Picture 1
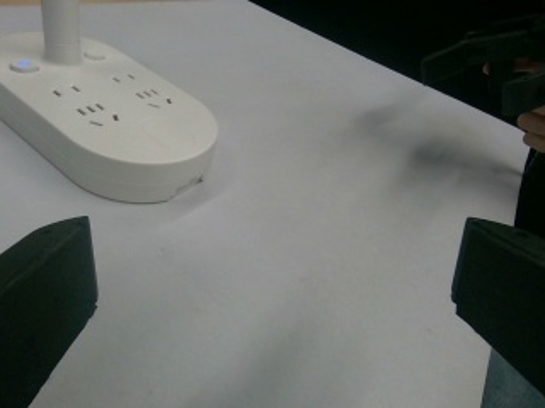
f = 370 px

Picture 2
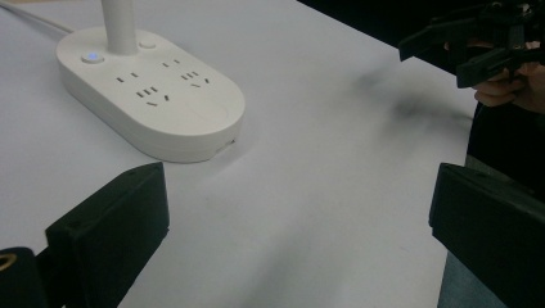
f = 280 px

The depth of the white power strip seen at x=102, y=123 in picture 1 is 8.1 inches.
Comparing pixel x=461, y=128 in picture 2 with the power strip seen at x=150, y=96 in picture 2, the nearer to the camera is the power strip seen at x=150, y=96 in picture 2.
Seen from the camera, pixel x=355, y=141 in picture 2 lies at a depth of 11.6 inches.
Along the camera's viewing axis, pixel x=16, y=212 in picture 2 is 6.3 inches out.
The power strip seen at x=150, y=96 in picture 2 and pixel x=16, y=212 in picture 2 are 4.3 inches apart.
